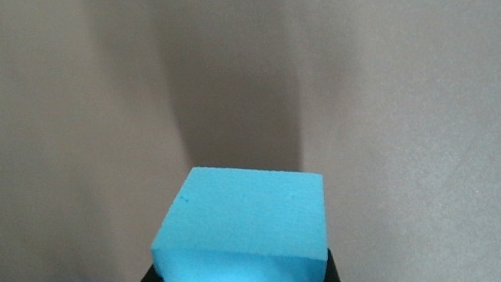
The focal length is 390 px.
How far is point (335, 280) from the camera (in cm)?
13.2
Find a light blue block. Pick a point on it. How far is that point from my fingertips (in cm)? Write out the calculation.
Where the fingertips would meet: at (246, 279), depth ≈ 16.4 cm
Light blue block: at (240, 244), depth ≈ 12.5 cm
Ahead = object depth − fingertip depth = 12.5 − 16.4 = -3.9 cm
Right of the fingertips ≈ 0.0 cm
Down from the fingertips ≈ -2.6 cm
Distance = √(ahead² + right² + down²) = √((-3.9)² + 0.0² + (-2.6)²) = 4.7 cm
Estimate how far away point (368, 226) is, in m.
0.224
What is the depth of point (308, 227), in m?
0.134
